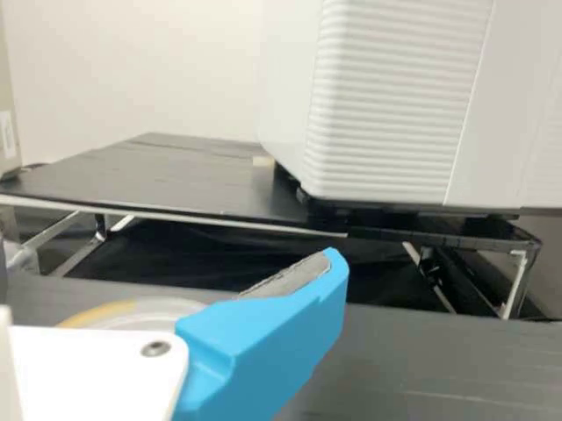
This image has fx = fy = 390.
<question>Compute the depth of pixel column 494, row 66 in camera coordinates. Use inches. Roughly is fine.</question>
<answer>Around 12 in.</answer>
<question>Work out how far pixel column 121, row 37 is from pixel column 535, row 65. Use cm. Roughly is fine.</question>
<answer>Around 104 cm.</answer>
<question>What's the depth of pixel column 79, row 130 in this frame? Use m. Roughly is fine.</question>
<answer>Around 1.15 m.</answer>
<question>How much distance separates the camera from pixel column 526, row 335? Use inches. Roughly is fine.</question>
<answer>Around 9 in.</answer>
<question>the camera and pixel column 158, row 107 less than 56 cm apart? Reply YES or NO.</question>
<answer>NO.</answer>
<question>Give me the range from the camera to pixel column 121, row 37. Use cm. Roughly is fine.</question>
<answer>Around 106 cm.</answer>
